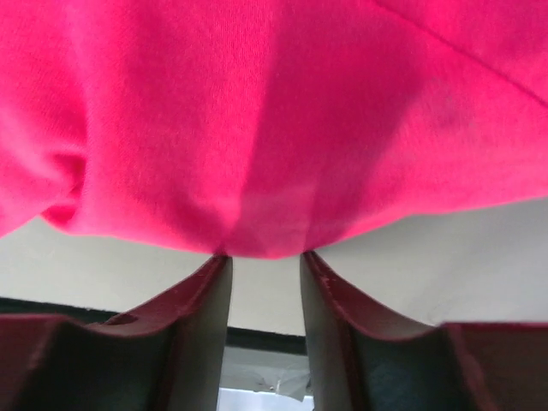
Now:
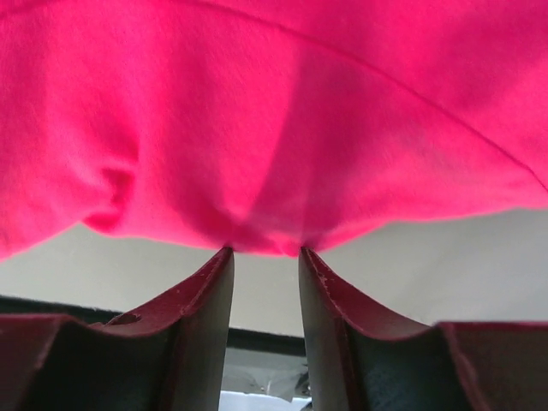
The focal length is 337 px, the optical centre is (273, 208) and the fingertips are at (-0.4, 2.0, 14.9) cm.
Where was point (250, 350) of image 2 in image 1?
[256, 350]
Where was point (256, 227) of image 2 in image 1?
[248, 222]
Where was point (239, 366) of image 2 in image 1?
[246, 365]
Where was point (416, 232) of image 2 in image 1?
[437, 225]
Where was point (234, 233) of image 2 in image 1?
[219, 230]
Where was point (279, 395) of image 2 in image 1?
[289, 394]
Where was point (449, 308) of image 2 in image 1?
[469, 309]
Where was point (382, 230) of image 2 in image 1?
[396, 223]
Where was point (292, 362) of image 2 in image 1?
[301, 362]
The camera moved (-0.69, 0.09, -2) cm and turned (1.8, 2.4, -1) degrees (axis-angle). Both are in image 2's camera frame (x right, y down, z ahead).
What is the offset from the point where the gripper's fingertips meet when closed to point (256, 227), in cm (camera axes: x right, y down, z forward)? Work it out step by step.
Match in image 1: (248, 222)
Lens distortion: small
Corrected for the turn = (248, 222) rotated by (-1.8, -2.4, 1) degrees = (233, 232)
Shift in x = 233 - 256 = -23 px
Pixels from centre = 233 - 273 = -40 px
Depth = (focal length * move right - pixels from centre * move ahead) / shift = (337 * (-0.69) - (-40) * (-2)) / (-23) = (-232.53 - 80) / (-23) = -312.53 / (-23) = 13.6 cm
Right of the camera = (x - centre x) * depth / focal length = (256 - 273) * 13.6 / 337 = -0.7 cm
Down from the camera = (y - centre y) * depth / focal length = (227 - 208) * 13.6 / 337 = 0.8 cm
Offset = (right, down, depth) - fingertips = (-0.7, 0.8, 13.6) - (-0.4, 2.0, 14.9) = (-0.3, -1.2, -1.3) cm
Between the fingers? maybe
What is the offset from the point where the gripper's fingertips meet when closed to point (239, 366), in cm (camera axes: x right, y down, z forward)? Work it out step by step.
Match in image 1: (246, 365)
Lens distortion: small
Corrected for the turn = (246, 365) rotated by (-1.8, -2.4, 1) degrees = (228, 378)
Shift in y = 378 - 366 = 12 px
Pixels from centre = 378 - 208 = 170 px
Depth = (focal length * move down - pixels from centre * move ahead) / shift = (337 * 0.09 - 170 * (-2)) / 12 = (30.33 - (-340)) / 12 = 370.33 / 12 = 30.9 cm
Right of the camera = (x - centre x) * depth / focal length = (239 - 273) * 30.9 / 337 = -3.1 cm
Down from the camera = (y - centre y) * depth / focal length = (366 - 208) * 30.9 / 337 = 14.5 cm
Offset = (right, down, depth) - fingertips = (-3.1, 14.5, 30.9) - (-0.4, 2.0, 14.9) = (-2.7, 12.5, 16.0) cm
Between the fingers? no
